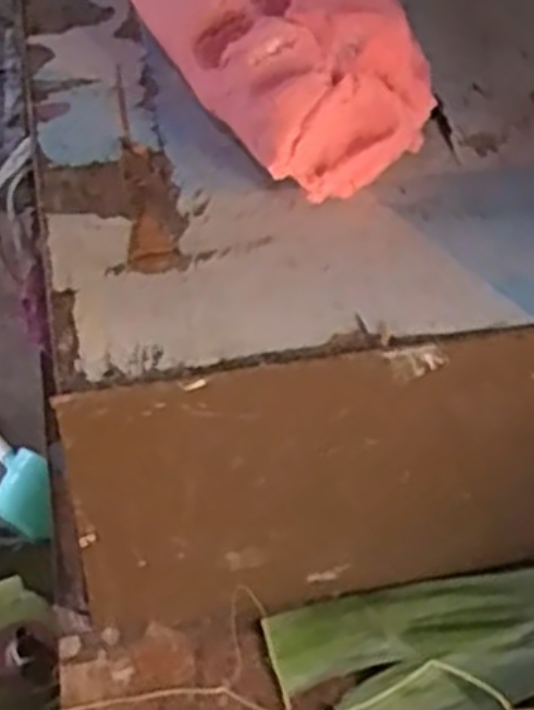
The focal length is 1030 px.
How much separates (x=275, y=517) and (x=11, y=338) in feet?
4.550

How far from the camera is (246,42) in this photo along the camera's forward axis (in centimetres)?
52.4

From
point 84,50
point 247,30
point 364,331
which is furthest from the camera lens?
point 84,50

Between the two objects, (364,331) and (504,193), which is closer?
(364,331)

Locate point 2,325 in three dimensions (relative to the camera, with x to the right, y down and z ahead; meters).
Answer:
(-0.485, -0.055, 1.861)

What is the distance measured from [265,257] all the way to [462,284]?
0.317 feet

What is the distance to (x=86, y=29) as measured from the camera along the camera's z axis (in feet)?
2.086

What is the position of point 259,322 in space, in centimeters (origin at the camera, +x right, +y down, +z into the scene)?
(-0.4, -1.6, 48.5)

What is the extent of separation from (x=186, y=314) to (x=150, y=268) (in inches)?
1.35

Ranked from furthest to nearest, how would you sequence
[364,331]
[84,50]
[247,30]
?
[84,50] > [247,30] > [364,331]

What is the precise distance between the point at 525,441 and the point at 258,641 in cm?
20.3

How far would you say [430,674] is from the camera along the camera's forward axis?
63.1cm

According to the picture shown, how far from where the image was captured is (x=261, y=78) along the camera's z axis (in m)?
0.521

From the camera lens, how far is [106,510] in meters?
0.529

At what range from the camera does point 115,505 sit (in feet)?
1.726

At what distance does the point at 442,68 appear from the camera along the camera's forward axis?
1.979 feet

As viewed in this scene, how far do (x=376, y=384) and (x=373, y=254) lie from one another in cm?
7.0

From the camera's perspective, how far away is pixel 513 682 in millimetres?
637

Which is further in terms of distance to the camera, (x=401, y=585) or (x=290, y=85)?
(x=401, y=585)

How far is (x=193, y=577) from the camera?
0.605 metres

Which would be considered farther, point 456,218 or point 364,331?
point 456,218

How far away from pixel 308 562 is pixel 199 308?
20.3 cm

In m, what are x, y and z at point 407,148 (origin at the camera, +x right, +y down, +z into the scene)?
(0.074, -0.109, 0.544)
